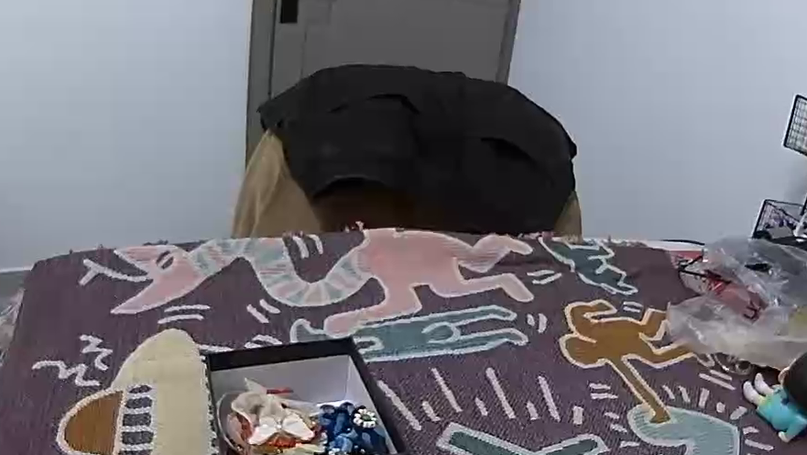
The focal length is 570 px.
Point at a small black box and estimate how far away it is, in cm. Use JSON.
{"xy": [325, 371], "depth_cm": 40.3}
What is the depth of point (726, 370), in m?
0.516
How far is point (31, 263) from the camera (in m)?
1.680
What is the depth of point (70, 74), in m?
1.421
